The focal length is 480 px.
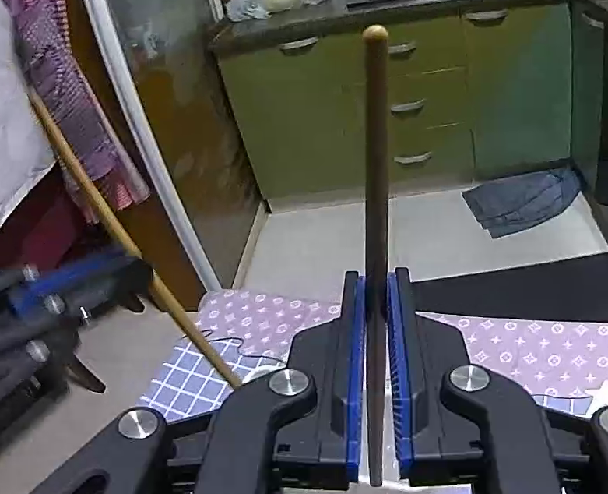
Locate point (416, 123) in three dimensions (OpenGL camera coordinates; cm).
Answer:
(41.3, 45.4, -169.9)

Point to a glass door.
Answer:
(115,8)

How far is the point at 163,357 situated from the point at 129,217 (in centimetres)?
49.6

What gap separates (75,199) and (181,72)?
1.732 ft

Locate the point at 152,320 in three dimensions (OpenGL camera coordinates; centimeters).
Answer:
(-57.8, -29.0, -175.4)

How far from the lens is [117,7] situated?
1.093 m

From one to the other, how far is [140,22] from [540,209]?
4.990 feet

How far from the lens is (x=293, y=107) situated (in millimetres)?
1725

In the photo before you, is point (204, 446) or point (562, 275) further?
point (562, 275)

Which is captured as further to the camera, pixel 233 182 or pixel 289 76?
pixel 233 182

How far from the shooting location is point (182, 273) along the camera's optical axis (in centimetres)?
159.9

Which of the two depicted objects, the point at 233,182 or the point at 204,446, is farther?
the point at 233,182

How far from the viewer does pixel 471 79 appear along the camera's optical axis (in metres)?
1.547

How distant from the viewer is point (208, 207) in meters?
1.580

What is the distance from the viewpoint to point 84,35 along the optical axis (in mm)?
1084

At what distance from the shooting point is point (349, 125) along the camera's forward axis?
174.6cm

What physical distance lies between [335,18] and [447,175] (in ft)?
2.538

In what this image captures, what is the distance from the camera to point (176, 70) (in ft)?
4.636

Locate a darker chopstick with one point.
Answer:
(374, 164)
